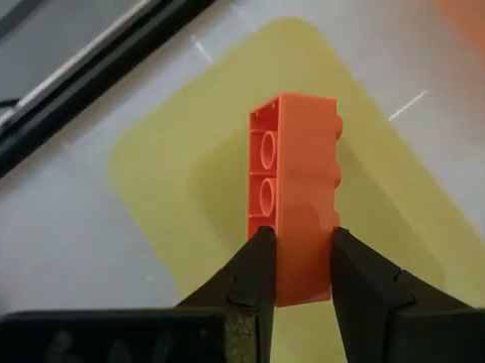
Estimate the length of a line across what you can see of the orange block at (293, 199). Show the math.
Physical size ≈ 6.2 cm
Endpoints: (292, 305), (296, 94)
Apparent size = √((296 - 292)² + (305 - 94)²) = 211 px
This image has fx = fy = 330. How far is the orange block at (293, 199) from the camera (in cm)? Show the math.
Depth = focal length · physical size / apparent size = 330 · 6.2 / 211 = 9.7 cm
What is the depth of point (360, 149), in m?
0.213
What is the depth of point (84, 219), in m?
0.239
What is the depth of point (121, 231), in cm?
23.4
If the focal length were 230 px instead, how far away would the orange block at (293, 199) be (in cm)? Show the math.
Depth = focal length · physical size / apparent size = 230 · 6.2 / 211 = 6.8 cm
